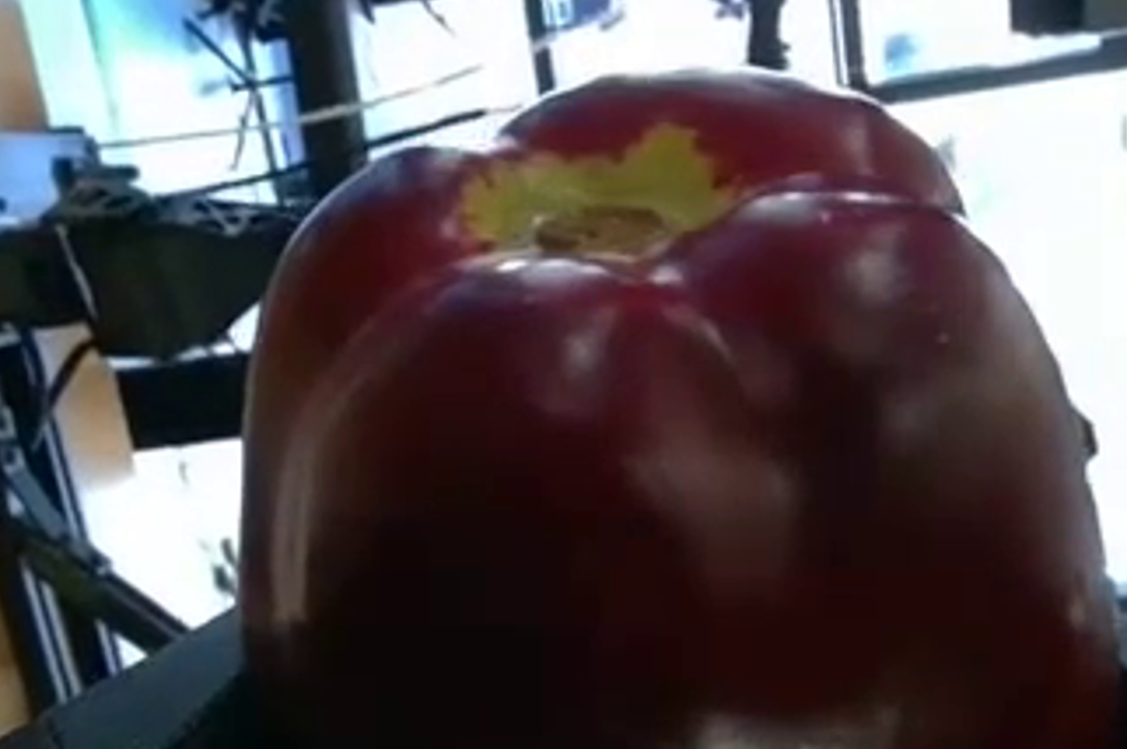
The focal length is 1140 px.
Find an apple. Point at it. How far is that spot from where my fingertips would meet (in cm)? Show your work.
Where the fingertips would meet: at (657, 622), depth ≈ 11.0 cm
Apple: at (687, 554), depth ≈ 6.8 cm
Ahead = object depth - fingertip depth = 6.8 - 11.0 = -4.2 cm
Right of the fingertips ≈ -0.2 cm
Down from the fingertips ≈ -1.1 cm
Total distance = √(ahead² + right² + down²) = √((-4.2)² + (-0.2)² + (-1.1)²) = 4.3 cm
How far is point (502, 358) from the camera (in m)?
0.069
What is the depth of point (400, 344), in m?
0.074
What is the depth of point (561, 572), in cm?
6.8
